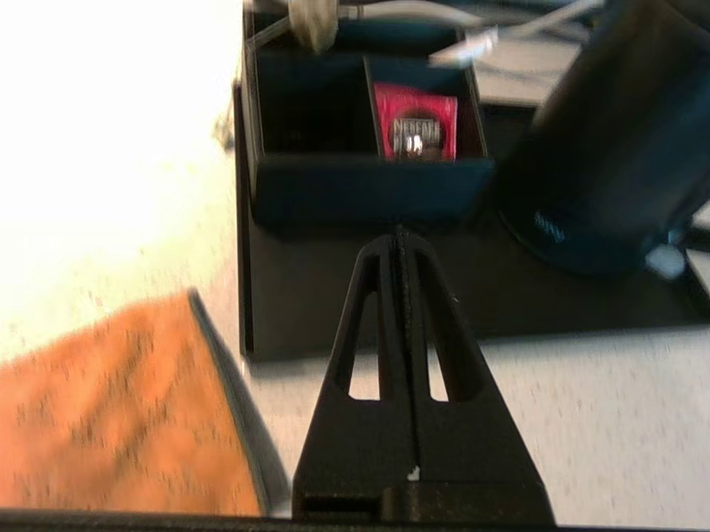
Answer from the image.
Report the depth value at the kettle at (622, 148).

27.9 centimeters from the camera.

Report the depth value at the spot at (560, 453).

29.3 centimeters from the camera.

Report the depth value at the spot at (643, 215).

30.7 centimeters from the camera.

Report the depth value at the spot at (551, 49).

53.0 centimeters from the camera.

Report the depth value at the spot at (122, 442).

22.8 centimeters from the camera.

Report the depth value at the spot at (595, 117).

28.4 centimeters from the camera.

